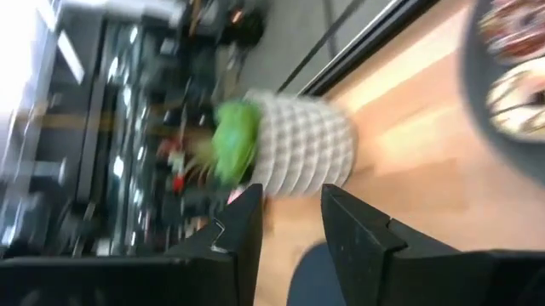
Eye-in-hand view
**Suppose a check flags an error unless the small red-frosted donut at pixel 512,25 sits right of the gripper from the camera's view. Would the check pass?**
yes

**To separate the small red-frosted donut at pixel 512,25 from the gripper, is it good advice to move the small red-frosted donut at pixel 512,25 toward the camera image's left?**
no

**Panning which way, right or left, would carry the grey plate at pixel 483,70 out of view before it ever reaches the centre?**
left

